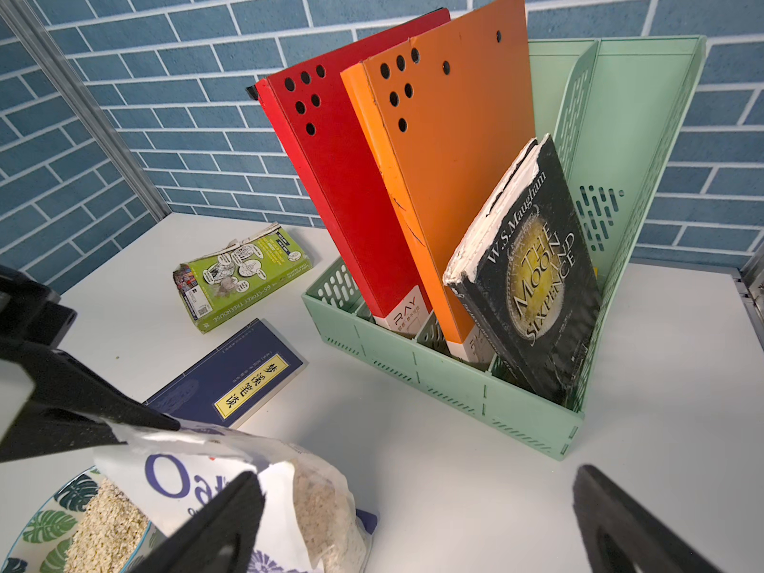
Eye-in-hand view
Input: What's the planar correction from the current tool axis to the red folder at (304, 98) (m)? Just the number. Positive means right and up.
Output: (-0.084, 0.105)
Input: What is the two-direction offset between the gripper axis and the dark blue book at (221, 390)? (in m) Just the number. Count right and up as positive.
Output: (-0.253, -0.207)
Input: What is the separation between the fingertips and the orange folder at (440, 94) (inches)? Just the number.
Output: 9.5
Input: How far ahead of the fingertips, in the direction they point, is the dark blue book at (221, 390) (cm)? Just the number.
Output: 26.6
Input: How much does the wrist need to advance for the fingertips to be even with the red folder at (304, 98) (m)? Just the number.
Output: 0.226
